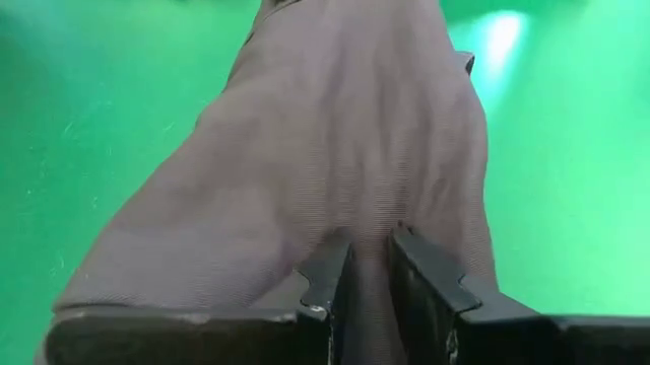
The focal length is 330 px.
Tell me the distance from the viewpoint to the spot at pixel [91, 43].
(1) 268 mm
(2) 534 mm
1
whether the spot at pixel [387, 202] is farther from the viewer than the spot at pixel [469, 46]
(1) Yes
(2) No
2
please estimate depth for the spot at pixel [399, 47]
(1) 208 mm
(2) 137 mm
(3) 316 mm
2
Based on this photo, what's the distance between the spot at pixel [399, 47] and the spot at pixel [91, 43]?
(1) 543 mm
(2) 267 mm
2
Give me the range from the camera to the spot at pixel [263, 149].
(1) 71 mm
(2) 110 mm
2
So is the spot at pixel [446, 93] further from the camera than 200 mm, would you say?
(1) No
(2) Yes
1
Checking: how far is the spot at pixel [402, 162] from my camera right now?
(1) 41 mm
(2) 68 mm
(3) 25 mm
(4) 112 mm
4
